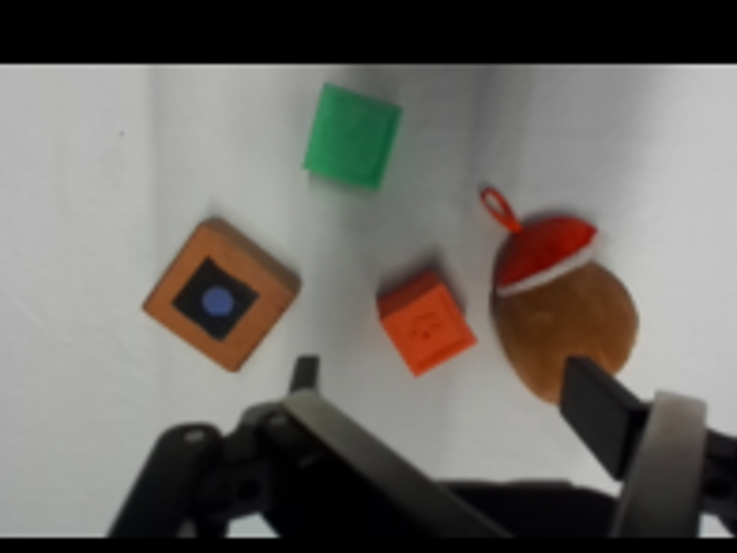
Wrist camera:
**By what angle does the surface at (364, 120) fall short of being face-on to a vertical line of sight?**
3°

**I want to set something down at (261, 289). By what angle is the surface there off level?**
1°

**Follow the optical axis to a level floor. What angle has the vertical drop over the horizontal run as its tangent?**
78°

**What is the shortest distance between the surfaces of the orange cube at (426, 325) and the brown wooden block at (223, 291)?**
6.7 cm

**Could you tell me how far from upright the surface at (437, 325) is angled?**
86°

